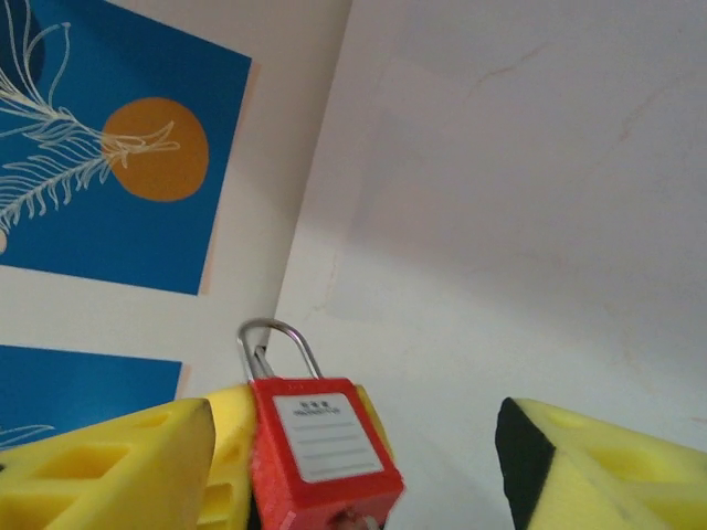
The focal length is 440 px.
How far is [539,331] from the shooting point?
0.870ft

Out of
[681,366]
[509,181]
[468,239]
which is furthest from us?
[468,239]

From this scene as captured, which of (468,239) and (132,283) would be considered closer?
(468,239)

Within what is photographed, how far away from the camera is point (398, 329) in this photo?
40.5 cm

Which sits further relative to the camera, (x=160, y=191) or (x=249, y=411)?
(x=160, y=191)

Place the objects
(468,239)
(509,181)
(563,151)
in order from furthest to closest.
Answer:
(468,239), (509,181), (563,151)

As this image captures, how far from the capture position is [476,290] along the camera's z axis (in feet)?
1.057

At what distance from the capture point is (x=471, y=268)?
332 millimetres

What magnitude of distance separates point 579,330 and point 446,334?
0.115 meters

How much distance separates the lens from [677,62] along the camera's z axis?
22.1 centimetres

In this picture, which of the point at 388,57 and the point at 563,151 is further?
the point at 388,57

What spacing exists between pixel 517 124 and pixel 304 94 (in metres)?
0.519

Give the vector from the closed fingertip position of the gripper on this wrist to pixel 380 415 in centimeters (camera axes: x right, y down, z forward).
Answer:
(2.6, 10.7, 31.1)

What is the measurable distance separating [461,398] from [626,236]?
15.6 centimetres

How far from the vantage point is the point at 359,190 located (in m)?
0.541

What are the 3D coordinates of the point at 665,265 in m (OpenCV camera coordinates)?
(0.152, 0.000, 0.208)

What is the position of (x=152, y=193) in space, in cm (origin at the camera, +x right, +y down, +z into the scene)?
(-31.6, -11.4, 68.9)

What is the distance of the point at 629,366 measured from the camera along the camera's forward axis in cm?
21.4

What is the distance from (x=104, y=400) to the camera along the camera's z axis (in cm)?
72.0

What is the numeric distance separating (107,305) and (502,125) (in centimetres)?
64.7

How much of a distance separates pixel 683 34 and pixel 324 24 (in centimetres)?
63.9

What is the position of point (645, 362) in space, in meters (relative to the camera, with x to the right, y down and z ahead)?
(0.142, 0.047, 0.207)

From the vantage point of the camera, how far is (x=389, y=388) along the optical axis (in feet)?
1.313

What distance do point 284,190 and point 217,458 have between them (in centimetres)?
67.3

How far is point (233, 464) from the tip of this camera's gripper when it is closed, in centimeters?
5.9

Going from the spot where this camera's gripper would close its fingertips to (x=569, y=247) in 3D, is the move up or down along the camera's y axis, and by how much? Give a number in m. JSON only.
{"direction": "up", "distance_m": 0.044}

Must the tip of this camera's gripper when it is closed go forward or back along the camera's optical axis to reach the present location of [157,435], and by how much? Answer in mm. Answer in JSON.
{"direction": "back", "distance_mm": 21}
